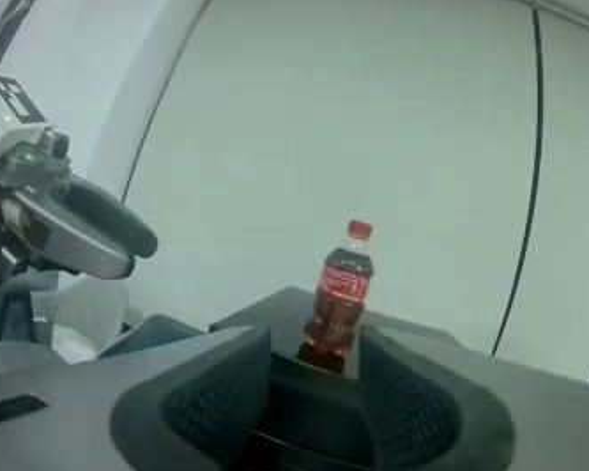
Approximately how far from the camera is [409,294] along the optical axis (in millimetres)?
880

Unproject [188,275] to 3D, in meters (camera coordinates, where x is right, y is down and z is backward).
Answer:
(-0.440, 0.171, -1.091)

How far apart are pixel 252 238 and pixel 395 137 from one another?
25.93 inches

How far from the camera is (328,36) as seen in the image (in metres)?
0.96

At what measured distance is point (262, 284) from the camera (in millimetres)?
1009

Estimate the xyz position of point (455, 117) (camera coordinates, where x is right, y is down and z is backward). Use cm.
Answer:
(60.3, -42.9, -83.3)

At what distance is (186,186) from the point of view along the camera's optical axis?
1104mm

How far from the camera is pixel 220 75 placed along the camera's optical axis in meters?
1.08

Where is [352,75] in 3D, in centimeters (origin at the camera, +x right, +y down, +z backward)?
(22.9, -63.6, -93.0)

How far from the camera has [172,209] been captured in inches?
44.10

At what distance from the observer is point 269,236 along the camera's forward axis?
1004mm

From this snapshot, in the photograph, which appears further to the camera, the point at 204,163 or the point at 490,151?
the point at 204,163

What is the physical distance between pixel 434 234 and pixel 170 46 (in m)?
1.50

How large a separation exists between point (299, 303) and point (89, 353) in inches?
38.98

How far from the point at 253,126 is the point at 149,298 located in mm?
885

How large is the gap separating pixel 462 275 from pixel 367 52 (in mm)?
949

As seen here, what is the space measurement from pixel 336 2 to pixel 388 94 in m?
0.57

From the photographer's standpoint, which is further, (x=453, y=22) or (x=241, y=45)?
(x=241, y=45)

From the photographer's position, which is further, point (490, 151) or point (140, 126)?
point (140, 126)

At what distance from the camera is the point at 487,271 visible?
2.664 ft

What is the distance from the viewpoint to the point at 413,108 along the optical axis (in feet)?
2.86
